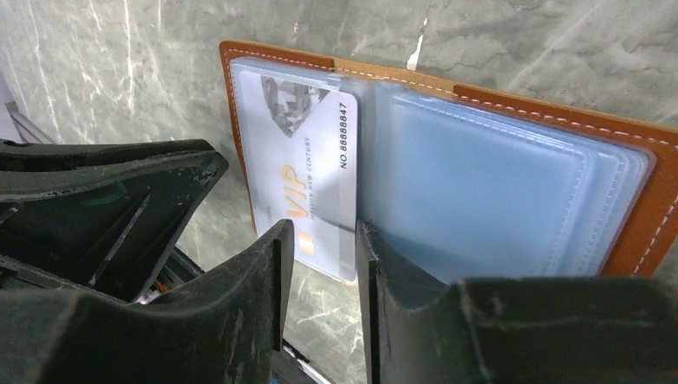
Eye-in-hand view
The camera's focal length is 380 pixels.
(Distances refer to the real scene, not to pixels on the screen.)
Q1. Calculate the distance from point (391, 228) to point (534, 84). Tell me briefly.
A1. ~6.7 centimetres

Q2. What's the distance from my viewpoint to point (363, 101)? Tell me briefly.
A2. Depth: 12.2 centimetres.

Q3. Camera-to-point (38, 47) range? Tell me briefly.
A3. Point (38, 47) sits about 31.4 centimetres away.

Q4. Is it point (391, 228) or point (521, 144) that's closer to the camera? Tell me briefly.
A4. Pretty sure it's point (521, 144).

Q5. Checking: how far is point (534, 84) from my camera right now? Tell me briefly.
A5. I'd estimate 9.5 centimetres.

